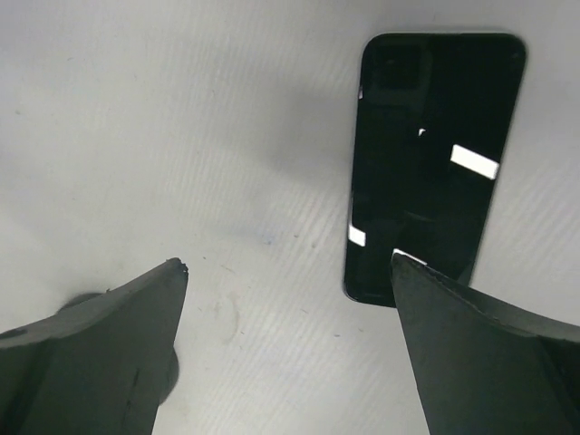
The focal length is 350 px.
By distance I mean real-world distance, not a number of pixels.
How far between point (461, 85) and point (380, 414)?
0.709ft

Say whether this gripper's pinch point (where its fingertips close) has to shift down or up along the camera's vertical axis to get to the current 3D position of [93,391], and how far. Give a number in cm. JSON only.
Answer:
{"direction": "down", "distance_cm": 2.1}

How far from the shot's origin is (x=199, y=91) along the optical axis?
0.194m

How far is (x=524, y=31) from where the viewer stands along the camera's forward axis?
0.489ft

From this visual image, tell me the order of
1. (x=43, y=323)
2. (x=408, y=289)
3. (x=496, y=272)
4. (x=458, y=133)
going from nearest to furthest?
(x=43, y=323)
(x=408, y=289)
(x=458, y=133)
(x=496, y=272)

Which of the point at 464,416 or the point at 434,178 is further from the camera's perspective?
the point at 434,178

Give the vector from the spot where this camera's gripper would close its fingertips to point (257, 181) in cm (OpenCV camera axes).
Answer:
(-1.8, -4.1, 5.5)

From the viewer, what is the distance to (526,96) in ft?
0.516

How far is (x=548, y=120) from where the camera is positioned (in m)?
0.158

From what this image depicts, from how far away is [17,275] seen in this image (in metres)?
0.289

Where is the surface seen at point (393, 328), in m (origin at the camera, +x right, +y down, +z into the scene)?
(0.064, 0.066, 0.218)

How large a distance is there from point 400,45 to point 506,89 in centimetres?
5.1

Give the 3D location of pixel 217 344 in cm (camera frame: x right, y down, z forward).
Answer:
(-5.5, 9.1, 26.1)

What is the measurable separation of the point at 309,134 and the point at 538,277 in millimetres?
143

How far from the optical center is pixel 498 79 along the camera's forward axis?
6.16 inches

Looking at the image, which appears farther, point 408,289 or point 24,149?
point 24,149

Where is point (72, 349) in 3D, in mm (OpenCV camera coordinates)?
(-45, 26, 72)

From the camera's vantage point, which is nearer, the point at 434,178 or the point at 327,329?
the point at 434,178

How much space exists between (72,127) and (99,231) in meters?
0.072

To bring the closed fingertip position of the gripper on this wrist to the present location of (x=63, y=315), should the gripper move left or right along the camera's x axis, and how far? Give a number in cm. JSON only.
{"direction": "left", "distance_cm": 5.6}

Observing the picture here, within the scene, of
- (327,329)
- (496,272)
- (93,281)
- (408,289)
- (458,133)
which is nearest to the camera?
(408,289)

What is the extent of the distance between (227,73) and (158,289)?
0.123 m

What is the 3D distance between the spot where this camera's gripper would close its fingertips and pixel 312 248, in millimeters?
64

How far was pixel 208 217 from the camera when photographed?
0.222 metres

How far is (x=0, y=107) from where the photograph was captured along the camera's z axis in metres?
0.231

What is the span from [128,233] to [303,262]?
12.4cm

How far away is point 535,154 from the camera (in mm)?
165
